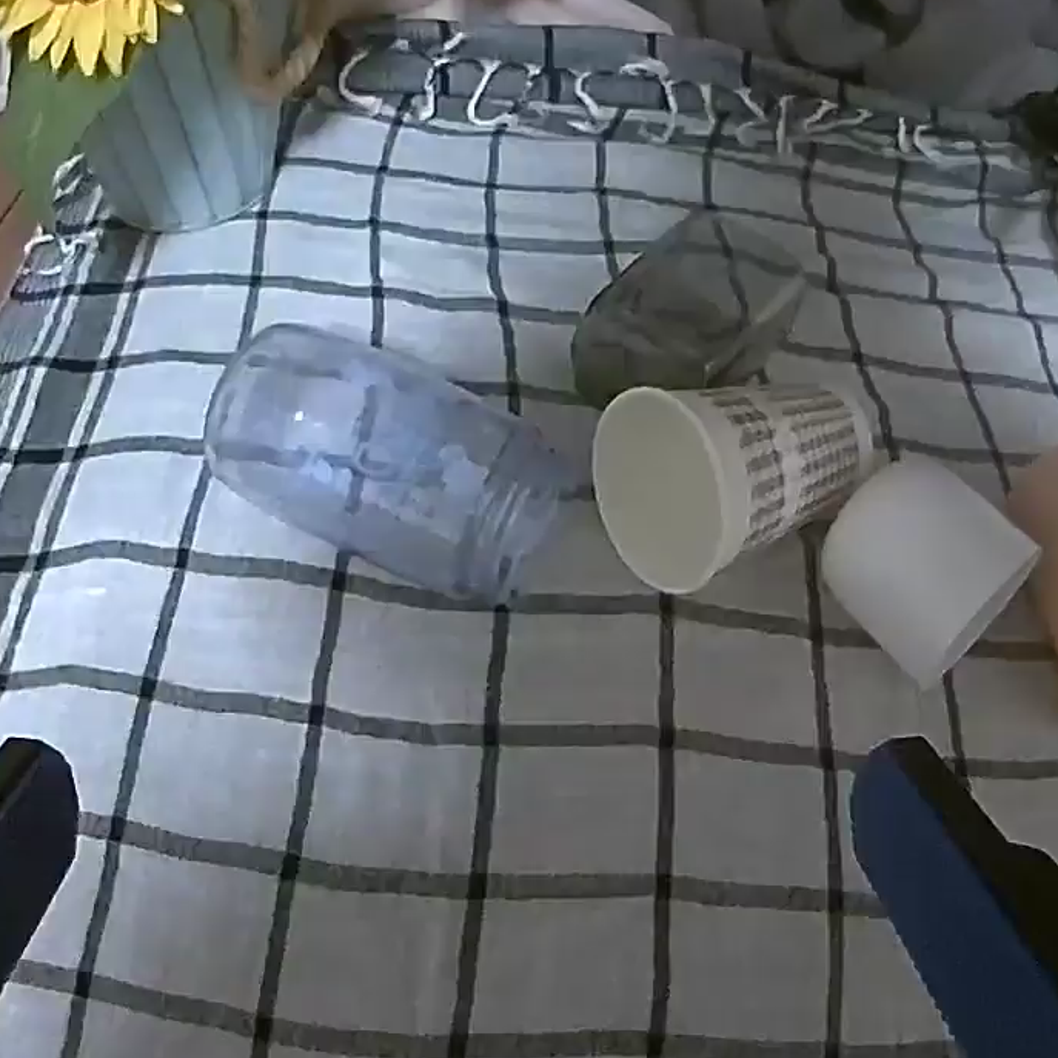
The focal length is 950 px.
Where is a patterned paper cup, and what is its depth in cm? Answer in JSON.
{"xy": [729, 481], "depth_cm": 29.9}
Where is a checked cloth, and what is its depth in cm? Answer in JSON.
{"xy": [445, 893], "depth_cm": 27.8}
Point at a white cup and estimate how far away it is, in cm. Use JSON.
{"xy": [929, 564], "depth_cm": 29.4}
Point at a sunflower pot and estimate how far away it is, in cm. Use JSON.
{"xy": [182, 125], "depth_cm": 41.2}
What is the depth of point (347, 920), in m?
0.271
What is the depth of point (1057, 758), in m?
0.305
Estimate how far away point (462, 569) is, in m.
0.304
